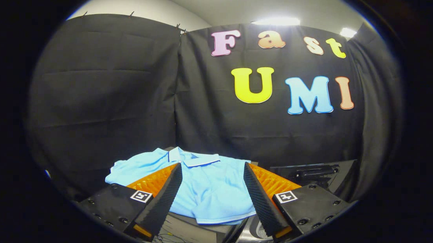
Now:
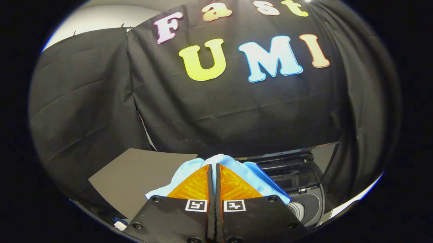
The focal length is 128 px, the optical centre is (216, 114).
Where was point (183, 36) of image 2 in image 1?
[238, 56]
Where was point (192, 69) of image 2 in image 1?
[240, 90]
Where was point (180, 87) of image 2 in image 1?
[224, 103]
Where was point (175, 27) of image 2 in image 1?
[231, 45]
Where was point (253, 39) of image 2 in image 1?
[298, 75]
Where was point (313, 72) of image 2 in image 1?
[339, 112]
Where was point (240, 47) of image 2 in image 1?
[287, 80]
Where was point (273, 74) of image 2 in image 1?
[309, 110]
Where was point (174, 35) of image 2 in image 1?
[230, 53]
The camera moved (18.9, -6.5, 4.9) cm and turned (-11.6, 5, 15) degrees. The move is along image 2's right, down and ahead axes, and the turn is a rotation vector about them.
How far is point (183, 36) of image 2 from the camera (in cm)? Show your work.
Match in image 1: (238, 56)
Lens distortion: too large to triangulate
Depth ≈ 78.4 cm
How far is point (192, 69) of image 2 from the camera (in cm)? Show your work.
Match in image 1: (240, 90)
Lens distortion: too large to triangulate
Depth ≈ 84.4 cm
